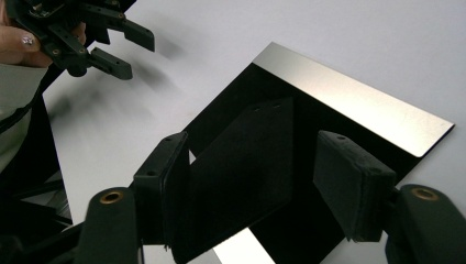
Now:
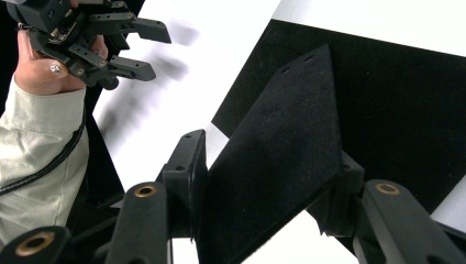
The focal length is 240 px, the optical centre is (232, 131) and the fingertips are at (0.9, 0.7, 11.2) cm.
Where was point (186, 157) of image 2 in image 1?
[161, 161]
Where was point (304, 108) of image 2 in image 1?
[269, 144]
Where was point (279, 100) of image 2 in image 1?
[248, 132]
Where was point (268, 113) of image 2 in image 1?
[238, 141]
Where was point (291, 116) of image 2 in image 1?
[258, 148]
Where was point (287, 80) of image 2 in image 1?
[256, 118]
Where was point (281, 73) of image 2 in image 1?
[252, 110]
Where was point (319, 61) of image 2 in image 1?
[284, 109]
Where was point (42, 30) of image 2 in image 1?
[25, 0]
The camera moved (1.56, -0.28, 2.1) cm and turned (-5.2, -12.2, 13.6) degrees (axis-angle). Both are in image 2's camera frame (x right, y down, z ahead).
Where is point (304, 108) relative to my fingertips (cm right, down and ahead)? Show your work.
Same point in image 1: (269, 144)
Lens distortion: small
With the camera's turn undone = (269, 144) rotated by (5.2, 12.2, -13.6) degrees = (323, 107)
Disparity in x = 323 - 304 = 19 px
Pixels from centre = 323 - 232 = 91 px
Depth = (focal length * move right - pixels from centre * move ahead) / disparity = (240 * 1.56 - 91 * 2.1) / 19 = (374.4 - 191.1) / 19 = 183.3 / 19 = 9.6 cm
Right of the camera = (x - centre x) * depth / focal length = (304 - 232) * 9.6 / 240 = 2.9 cm
Down from the camera = (y - centre y) * depth / focal length = (108 - 131) * 9.6 / 240 = -0.9 cm
From the fingertips = (right, down, depth) - fingertips = (2.9, -0.9, 9.6) - (0.9, 0.7, 11.2) = (2.0, -1.6, -1.6) cm
Would the fingertips close on that exact spot? no
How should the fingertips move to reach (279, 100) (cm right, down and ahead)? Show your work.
Same point in image 1: (248, 132)
Lens distortion: small
With the camera's turn undone = (248, 132) rotated by (5.2, 12.2, -13.6) degrees = (298, 100)
Disparity in x = 298 - 279 = 19 px
Pixels from centre = 298 - 232 = 66 px
Depth = (focal length * move right - pixels from centre * move ahead) / disparity = (240 * 1.56 - 66 * 2.1) / 19 = (374.4 - 138.6) / 19 = 235.8 / 19 = 12.4 cm
Right of the camera = (x - centre x) * depth / focal length = (279 - 232) * 12.4 / 240 = 2.4 cm
Down from the camera = (y - centre y) * depth / focal length = (100 - 131) * 12.4 / 240 = -1.6 cm
From the fingertips = (right, down, depth) - fingertips = (2.4, -1.6, 12.4) - (0.9, 0.7, 11.2) = (1.5, -2.3, 1.2) cm
Would the fingertips close on that exact spot? no
